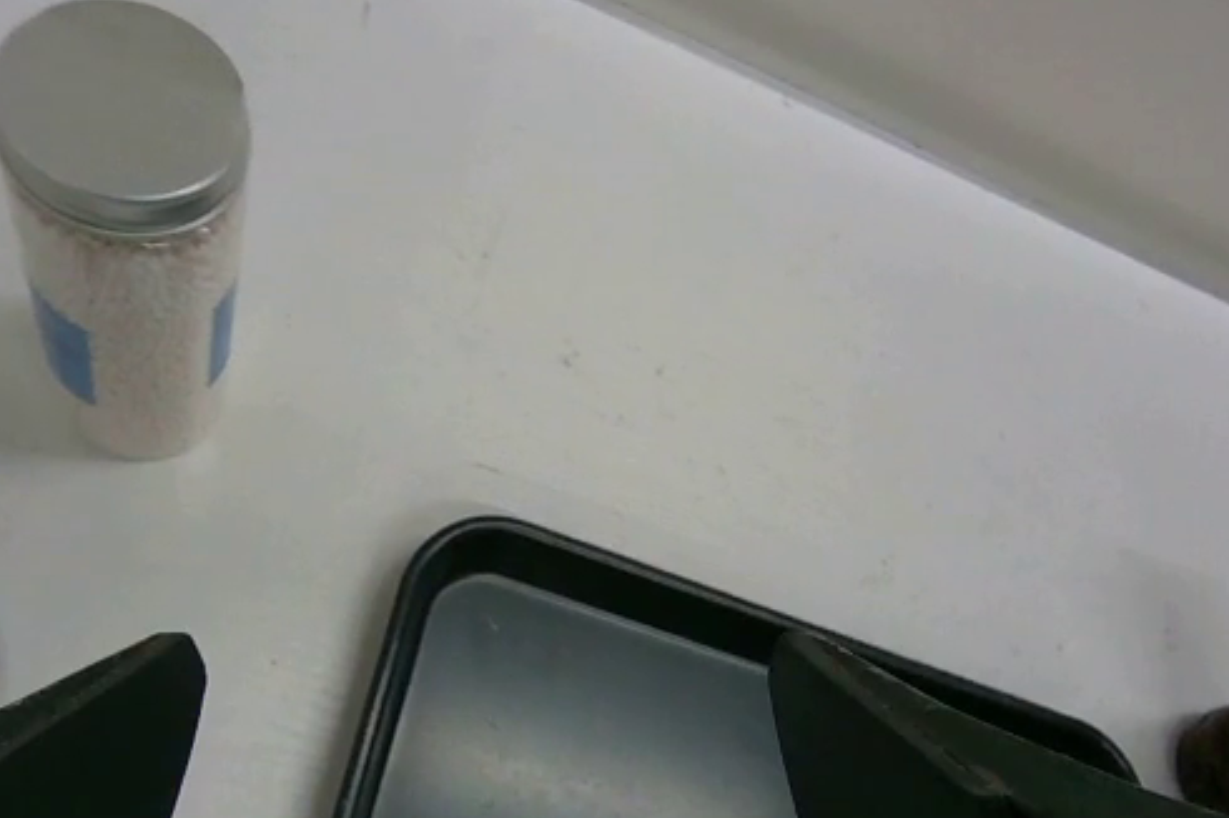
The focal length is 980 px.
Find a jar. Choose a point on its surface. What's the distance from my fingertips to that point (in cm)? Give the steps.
Where the fingertips would meet: pixel (481, 657), depth ≈ 14.9 cm
Jar: pixel (116, 106), depth ≈ 22.5 cm
Ahead = object depth - fingertip depth = 22.5 - 14.9 = 7.6 cm
Right of the fingertips ≈ -8.7 cm
Down from the fingertips ≈ -11.9 cm
Straight-line distance = √(ahead² + right² + down²) = √(7.6² + (-8.7)² + (-11.9)²) = 16.6 cm
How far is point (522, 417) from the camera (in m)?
0.408
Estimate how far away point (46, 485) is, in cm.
33.8
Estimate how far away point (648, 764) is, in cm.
37.7
